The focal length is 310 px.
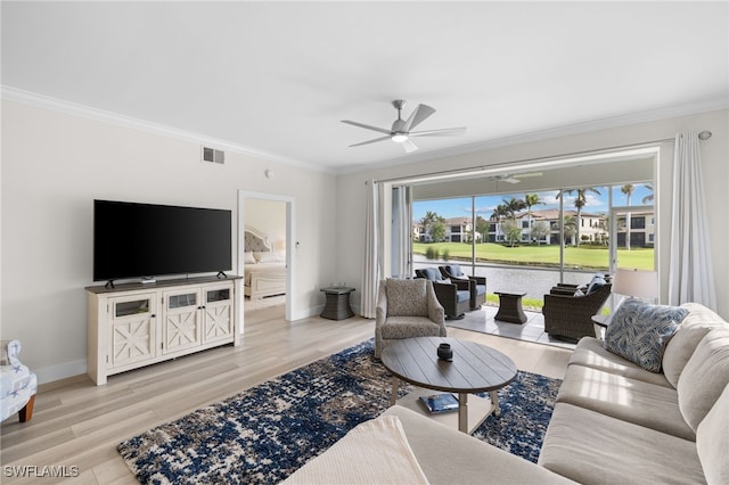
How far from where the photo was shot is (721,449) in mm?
1106

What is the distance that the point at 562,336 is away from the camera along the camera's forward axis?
4473mm

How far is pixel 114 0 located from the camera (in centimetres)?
178

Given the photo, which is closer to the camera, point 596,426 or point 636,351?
point 596,426

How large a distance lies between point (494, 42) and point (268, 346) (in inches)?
155

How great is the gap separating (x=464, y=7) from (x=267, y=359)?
3.68 m

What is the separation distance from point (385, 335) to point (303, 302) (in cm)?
245

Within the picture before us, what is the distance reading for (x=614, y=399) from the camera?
184cm

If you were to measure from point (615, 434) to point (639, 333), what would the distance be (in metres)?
1.24

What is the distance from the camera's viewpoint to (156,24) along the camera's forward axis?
1.99 metres

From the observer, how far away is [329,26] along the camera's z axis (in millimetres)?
2010

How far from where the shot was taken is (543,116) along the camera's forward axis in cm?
345

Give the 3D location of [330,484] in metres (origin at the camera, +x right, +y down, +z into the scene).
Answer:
(-0.11, 0.77, 0.99)

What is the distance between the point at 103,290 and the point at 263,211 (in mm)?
5847

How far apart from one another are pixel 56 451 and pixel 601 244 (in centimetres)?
789

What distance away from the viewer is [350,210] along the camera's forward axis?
234 inches

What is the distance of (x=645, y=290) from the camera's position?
2.86 meters

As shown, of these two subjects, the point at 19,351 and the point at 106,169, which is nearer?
the point at 19,351

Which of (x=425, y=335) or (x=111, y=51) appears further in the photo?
(x=425, y=335)

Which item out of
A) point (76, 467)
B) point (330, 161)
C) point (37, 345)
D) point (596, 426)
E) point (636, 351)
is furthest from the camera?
point (330, 161)

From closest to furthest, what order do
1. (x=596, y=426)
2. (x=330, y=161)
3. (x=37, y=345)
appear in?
(x=596, y=426)
(x=37, y=345)
(x=330, y=161)

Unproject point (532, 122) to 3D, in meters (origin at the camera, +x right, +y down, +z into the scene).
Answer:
(1.93, -1.38, 3.62)

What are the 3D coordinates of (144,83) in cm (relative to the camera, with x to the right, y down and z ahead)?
(-189, -137, 270)
